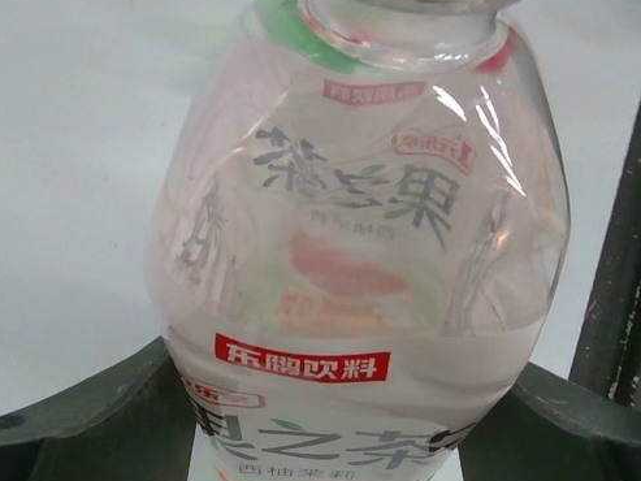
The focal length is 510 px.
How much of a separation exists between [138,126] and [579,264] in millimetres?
320

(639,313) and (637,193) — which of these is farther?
(637,193)

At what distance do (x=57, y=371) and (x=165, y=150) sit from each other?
16.8cm

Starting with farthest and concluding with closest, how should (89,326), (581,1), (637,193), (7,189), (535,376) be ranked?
(7,189) > (581,1) > (89,326) > (637,193) > (535,376)

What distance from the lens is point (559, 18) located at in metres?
0.361

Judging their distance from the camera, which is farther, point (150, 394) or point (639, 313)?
point (639, 313)

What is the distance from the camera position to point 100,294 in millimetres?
345

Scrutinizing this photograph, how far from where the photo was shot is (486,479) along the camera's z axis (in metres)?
0.107

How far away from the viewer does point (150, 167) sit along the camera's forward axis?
372 mm

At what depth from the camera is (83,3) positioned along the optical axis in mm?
437

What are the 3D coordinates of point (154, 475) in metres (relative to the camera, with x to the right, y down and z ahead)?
(-0.033, 0.047, 0.100)

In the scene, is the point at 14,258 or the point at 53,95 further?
the point at 53,95

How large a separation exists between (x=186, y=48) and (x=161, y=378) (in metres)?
0.353

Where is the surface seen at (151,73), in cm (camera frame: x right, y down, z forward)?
(-13.0, -12.9, 40.1)

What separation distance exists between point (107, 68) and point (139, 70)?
0.093 ft

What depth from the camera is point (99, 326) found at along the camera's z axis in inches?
13.28

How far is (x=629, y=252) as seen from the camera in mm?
301

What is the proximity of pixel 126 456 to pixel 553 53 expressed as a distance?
14.54 inches

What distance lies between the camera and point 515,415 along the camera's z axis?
91 millimetres

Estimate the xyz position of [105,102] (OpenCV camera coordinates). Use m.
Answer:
(-0.165, -0.106, 0.399)

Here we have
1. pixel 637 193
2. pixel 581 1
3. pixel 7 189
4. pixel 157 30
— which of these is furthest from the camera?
pixel 157 30

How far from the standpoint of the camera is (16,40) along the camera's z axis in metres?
0.435

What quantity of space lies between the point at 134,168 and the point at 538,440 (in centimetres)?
35.0
